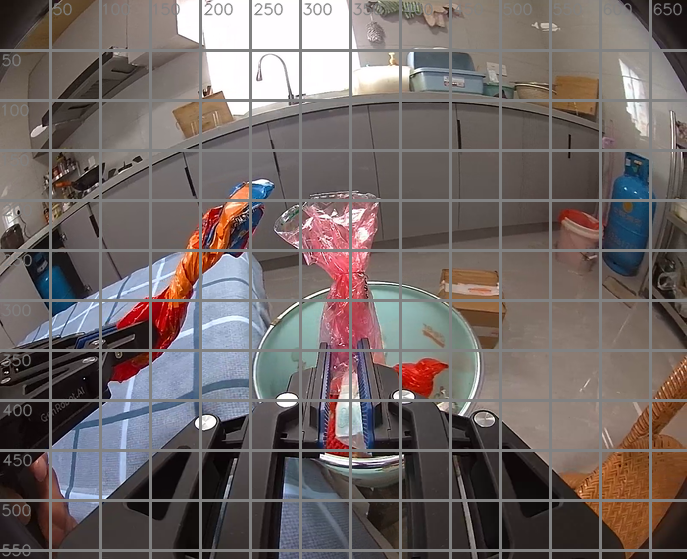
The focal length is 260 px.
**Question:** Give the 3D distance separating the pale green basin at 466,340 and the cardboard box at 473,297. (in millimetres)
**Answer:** 575 mm

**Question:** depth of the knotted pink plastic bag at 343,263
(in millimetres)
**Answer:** 146 mm

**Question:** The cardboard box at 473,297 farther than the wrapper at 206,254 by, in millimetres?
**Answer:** 577 mm

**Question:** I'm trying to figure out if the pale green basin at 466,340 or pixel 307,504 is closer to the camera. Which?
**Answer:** pixel 307,504

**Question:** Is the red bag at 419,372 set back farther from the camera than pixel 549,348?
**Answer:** no

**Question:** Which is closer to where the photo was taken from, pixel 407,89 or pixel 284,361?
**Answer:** pixel 284,361

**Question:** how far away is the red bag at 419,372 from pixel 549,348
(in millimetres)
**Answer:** 775 mm

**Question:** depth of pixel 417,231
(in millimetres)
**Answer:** 1259 mm

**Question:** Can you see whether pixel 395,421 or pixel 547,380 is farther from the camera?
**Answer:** pixel 547,380

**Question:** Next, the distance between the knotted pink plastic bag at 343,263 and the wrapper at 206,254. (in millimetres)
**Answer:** 89 mm

